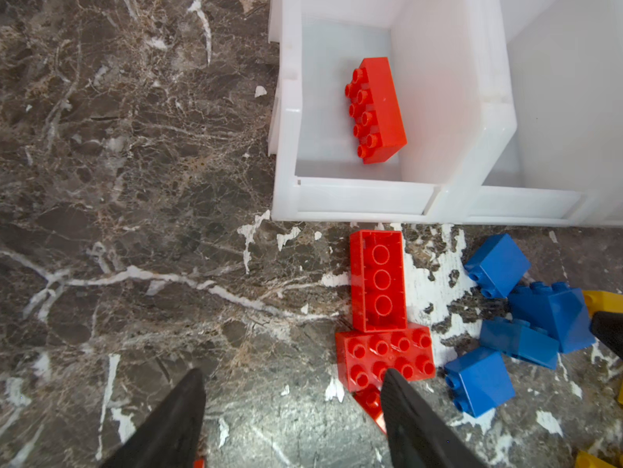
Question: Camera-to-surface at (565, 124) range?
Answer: 223 mm

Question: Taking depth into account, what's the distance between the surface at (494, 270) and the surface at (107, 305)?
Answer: 281 mm

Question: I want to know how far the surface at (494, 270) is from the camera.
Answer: 218 mm

